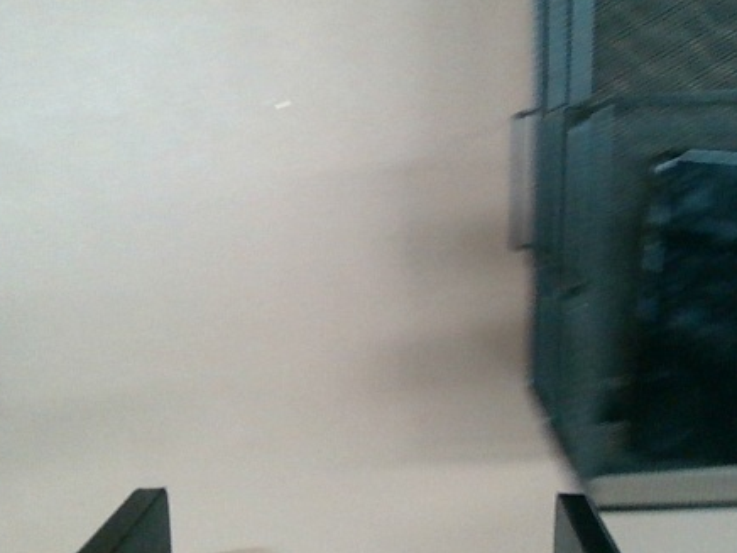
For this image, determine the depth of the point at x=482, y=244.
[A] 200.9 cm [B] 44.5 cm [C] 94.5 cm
[B]
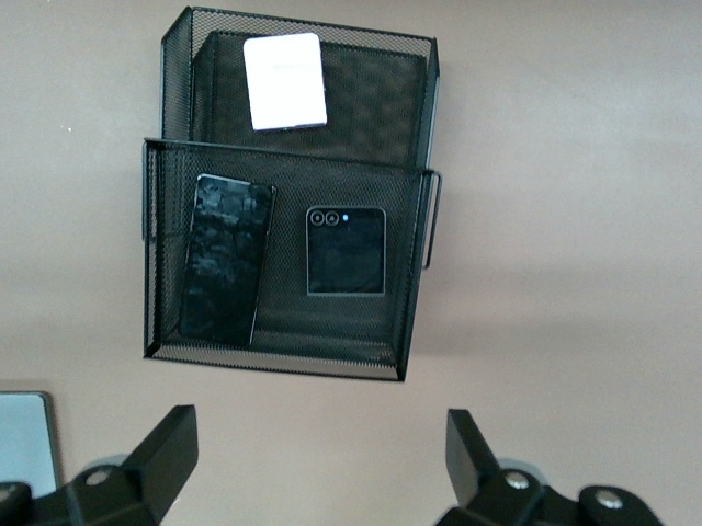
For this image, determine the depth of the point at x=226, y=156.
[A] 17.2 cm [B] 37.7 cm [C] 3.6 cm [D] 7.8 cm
[B]
